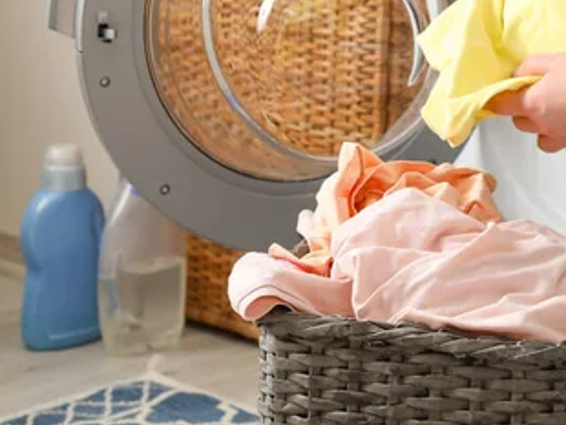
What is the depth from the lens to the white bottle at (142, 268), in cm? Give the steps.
Opposite edges: (126, 181), (126, 355)
True span across the line of sight ~ 26.6 cm
Span in the image = 355 - 181 = 174 px
Focal length ~ 1330 px
Distance from the camera = focal length * true span / span in the image = 1330 * 26.6 / 174 = 203.3 cm
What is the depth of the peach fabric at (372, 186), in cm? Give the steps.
Opposite edges: (268, 252), (494, 180)
True span across the line of sight ~ 23.0 cm
Span in the image = sqrt((494 - 268)**2 + (252 - 180)**2) = 237 px
Distance from the camera = focal length * true span / span in the image = 1330 * 23.0 / 237 = 129.1 cm
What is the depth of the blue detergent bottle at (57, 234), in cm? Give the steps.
Opposite edges: (61, 143), (61, 350)
True span across the line of sight ~ 32.0 cm
Span in the image = 350 - 143 = 207 px
Distance from the camera = focal length * true span / span in the image = 1330 * 32.0 / 207 = 205.6 cm
